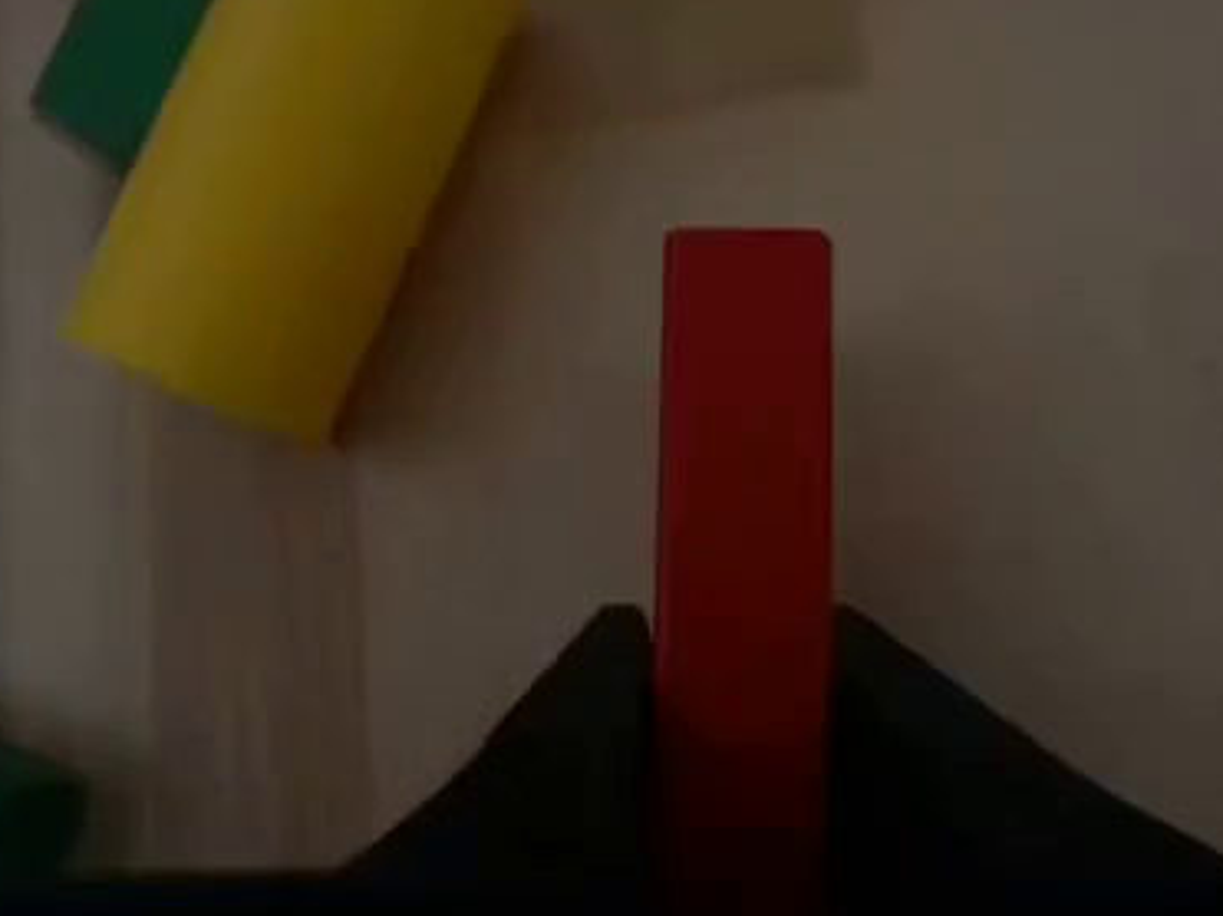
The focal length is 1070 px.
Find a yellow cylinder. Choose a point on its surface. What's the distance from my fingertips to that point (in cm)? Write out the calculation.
Where the fingertips would meet: pixel (742, 667), depth: about 11.0 cm
Yellow cylinder: pixel (295, 176), depth: about 10.9 cm
Forward = object depth - fingertip depth = 10.9 - 11.0 = -0.1 cm
Right of the fingertips: about -4.6 cm
Down from the fingertips: about -5.0 cm
Total distance = sqrt(forward^2 + right^2 + down^2) = sqrt((-0.1)^2 + (-4.6)^2 + (-5.0)^2) = 6.8 cm
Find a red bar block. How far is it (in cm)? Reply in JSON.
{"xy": [743, 443], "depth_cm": 8.7}
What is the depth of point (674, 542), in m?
0.086
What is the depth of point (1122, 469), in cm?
11.0
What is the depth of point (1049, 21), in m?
0.118
